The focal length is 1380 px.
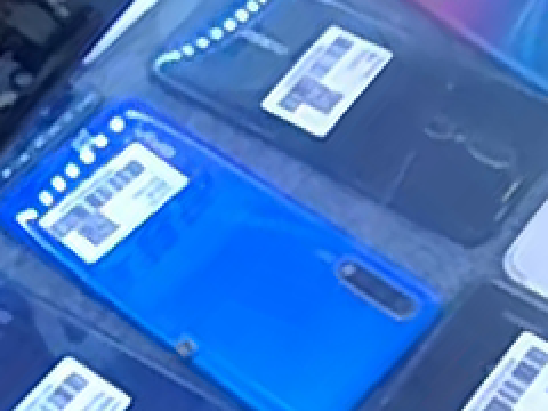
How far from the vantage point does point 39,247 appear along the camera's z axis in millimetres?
518

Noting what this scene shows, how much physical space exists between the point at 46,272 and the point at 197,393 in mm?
77

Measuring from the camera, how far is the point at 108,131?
21.39 inches

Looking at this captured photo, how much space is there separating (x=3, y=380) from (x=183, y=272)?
74 mm

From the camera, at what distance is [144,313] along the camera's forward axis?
19.65 inches

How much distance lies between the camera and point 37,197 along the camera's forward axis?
1.750 ft

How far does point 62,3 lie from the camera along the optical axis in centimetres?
19.7

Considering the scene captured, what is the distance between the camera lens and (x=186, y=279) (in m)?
0.506

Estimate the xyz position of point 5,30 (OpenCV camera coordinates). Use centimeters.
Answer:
(-3.6, -2.3, 19.5)

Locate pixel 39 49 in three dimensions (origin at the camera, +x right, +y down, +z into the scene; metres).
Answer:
(-0.032, -0.021, 0.194)

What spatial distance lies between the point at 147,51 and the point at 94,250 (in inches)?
3.71

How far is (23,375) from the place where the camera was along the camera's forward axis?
0.485 meters

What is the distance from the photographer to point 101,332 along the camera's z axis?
1.617 ft

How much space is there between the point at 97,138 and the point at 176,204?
4.5 cm

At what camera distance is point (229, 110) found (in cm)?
54.9

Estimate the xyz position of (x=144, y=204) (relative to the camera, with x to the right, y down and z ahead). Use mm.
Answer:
(-47, 0, 521)
